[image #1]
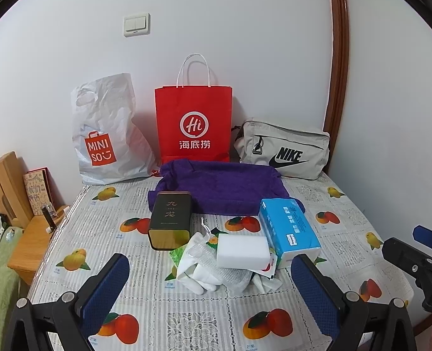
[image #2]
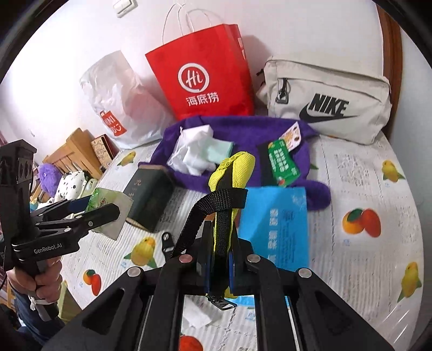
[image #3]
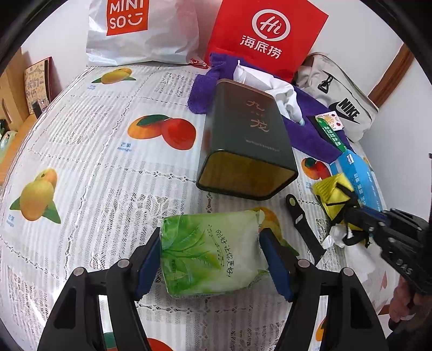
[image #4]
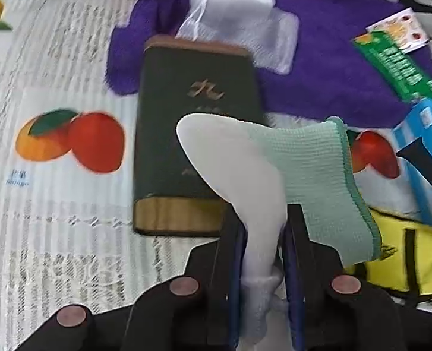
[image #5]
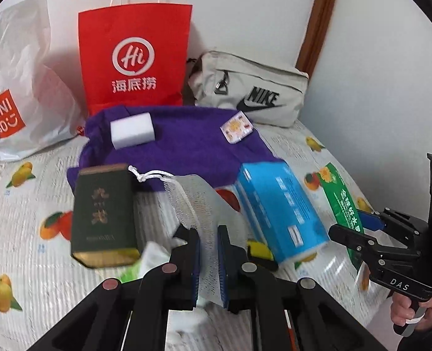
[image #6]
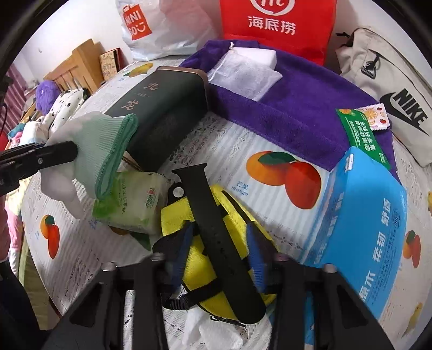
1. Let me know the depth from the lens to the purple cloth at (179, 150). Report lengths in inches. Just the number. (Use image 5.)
14
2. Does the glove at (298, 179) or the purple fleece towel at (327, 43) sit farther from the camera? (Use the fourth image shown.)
purple fleece towel
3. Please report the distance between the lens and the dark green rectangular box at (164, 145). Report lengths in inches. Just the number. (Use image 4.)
8
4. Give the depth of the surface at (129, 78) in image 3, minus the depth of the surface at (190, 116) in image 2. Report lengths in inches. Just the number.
-9
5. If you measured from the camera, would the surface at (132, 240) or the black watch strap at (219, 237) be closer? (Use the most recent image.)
black watch strap at (219, 237)
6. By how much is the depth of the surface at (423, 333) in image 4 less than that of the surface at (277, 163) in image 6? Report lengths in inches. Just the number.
4
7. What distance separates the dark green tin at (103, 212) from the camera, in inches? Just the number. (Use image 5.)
7
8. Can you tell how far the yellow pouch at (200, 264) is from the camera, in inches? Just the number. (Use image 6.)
4
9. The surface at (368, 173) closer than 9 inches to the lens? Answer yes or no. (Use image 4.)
no
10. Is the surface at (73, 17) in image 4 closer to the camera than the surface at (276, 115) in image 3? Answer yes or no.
no
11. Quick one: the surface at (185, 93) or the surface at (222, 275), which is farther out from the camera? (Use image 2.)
surface at (185, 93)
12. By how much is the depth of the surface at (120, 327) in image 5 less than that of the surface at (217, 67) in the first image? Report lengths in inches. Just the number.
22
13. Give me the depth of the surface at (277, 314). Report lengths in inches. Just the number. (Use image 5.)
2
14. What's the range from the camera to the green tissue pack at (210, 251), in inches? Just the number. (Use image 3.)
4
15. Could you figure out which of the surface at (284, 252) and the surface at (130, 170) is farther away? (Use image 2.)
surface at (130, 170)
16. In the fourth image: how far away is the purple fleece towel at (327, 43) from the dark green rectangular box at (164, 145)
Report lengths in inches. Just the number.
11
